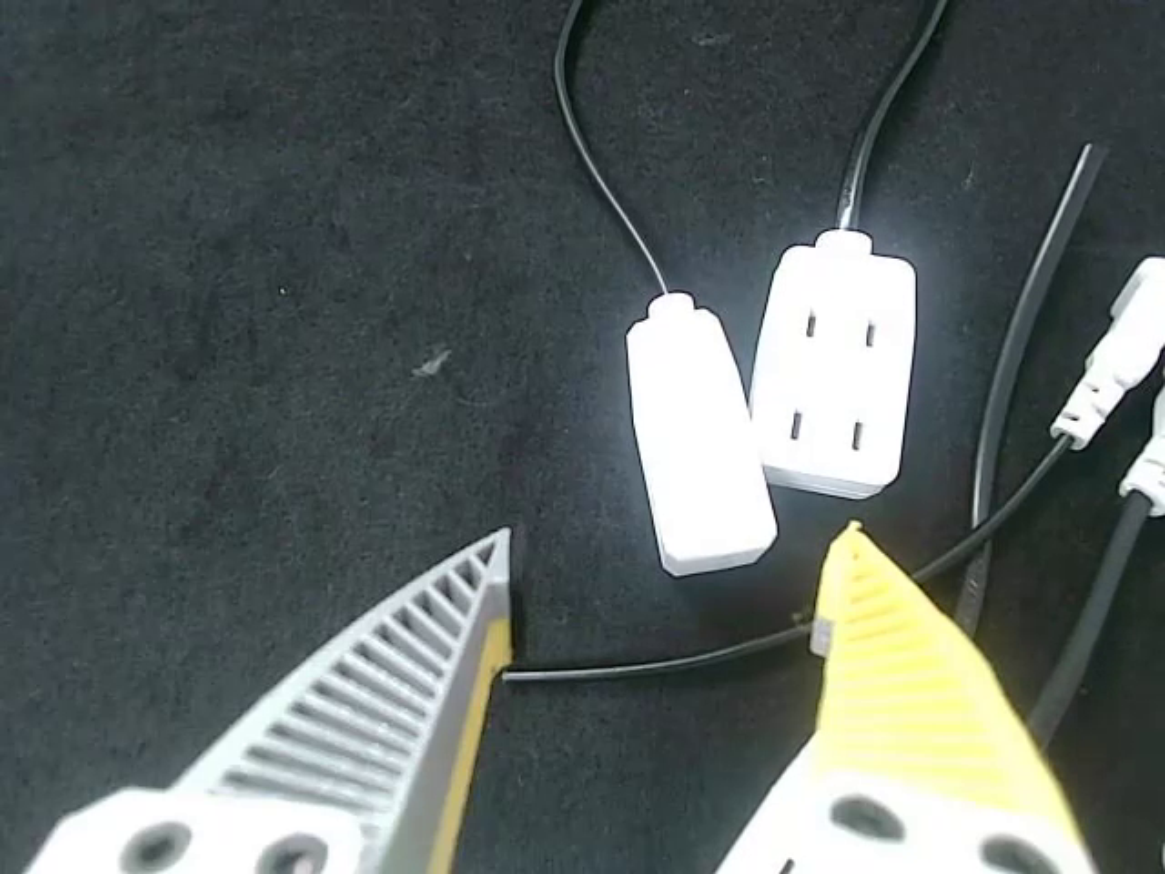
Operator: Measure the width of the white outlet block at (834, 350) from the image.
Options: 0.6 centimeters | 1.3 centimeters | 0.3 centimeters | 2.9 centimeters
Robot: 2.9 centimeters
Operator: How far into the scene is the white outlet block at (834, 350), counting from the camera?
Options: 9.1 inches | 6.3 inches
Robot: 6.3 inches
